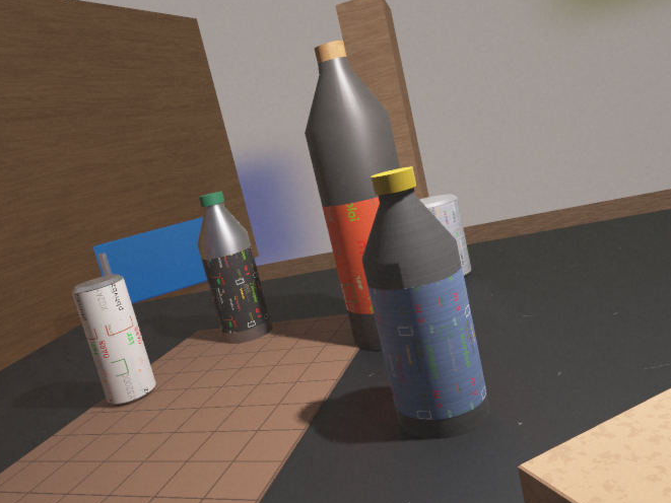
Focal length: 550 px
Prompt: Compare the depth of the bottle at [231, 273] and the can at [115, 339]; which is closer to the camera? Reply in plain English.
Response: Of the bottle at [231, 273] and the can at [115, 339], the one in front from the camera's view is the can.

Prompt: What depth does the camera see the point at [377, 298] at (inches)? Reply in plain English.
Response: Along the camera's viewing axis, the point at [377, 298] is 15.5 in out.

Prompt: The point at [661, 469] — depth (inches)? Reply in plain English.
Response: From the look of it, the point at [661, 469] is 7.4 in from the camera.

